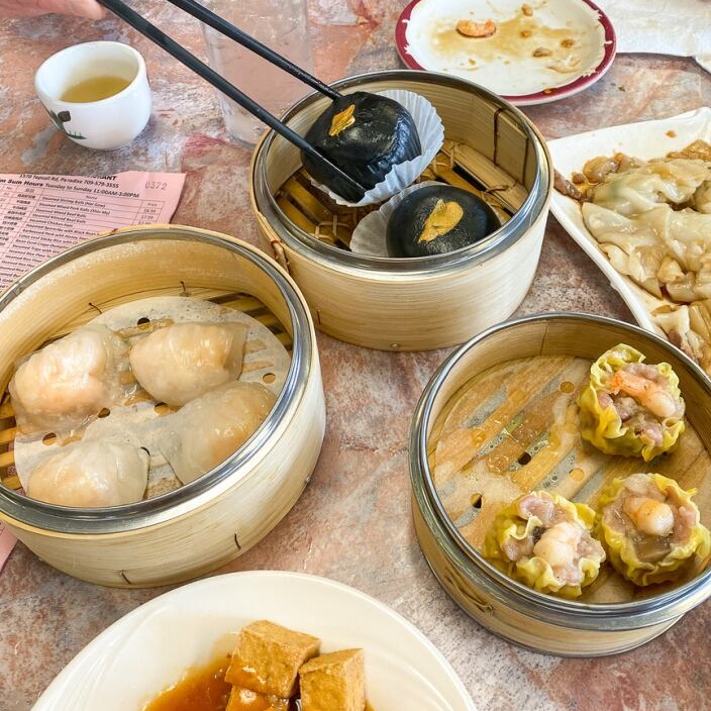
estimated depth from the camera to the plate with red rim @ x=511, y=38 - 67.1cm
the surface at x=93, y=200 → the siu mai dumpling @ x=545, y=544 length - 33.3cm
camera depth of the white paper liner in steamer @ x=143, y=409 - 48.7cm
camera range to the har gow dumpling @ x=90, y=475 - 43.5cm
